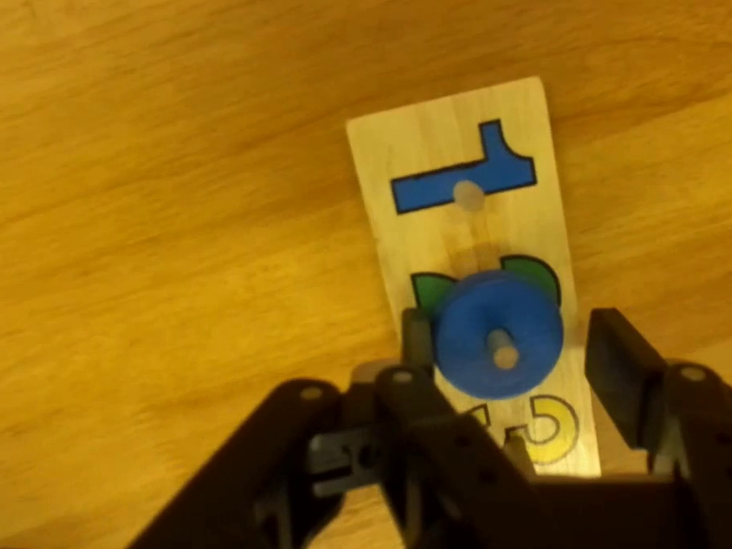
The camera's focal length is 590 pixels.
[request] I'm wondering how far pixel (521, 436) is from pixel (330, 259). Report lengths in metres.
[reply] The distance is about 0.082m.
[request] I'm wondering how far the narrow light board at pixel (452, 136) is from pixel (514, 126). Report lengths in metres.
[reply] The distance is about 0.017m.
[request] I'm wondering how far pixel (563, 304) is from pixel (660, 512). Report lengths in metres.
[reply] The distance is about 0.094m.
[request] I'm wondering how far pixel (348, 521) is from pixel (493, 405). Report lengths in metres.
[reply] The distance is about 0.067m.
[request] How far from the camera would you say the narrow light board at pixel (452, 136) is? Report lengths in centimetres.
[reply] It's 16.2cm away.
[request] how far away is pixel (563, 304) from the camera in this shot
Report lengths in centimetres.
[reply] Roughly 17.4cm.
